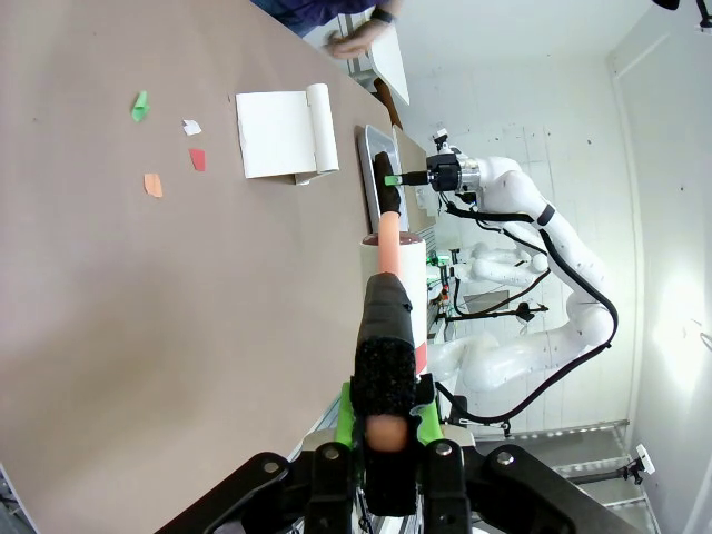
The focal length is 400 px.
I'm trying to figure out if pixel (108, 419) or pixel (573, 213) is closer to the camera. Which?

pixel (108, 419)

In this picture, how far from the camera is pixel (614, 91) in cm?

approx. 309 centimetres

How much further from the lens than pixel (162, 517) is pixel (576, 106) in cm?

approx. 300 centimetres

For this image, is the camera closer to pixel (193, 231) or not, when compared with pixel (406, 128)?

yes

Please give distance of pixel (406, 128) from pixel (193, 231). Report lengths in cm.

approx. 386 centimetres

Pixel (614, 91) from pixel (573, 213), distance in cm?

approx. 132 centimetres

